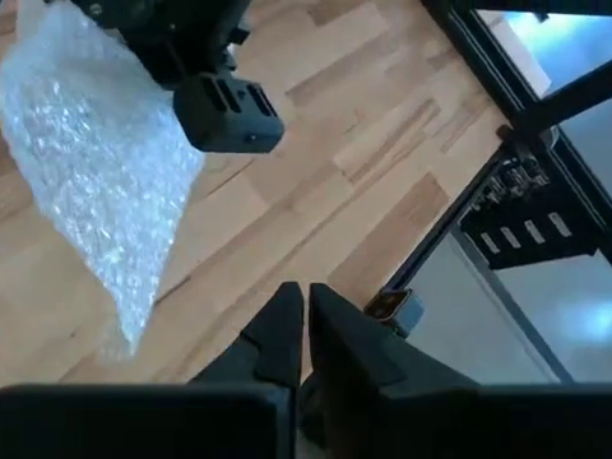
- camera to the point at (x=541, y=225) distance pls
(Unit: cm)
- 70.1 cm
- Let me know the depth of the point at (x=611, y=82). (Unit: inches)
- 21.5 in
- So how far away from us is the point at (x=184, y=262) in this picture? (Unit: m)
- 0.343 m
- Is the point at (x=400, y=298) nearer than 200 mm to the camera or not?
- No
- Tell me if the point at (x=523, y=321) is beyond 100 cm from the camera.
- Yes
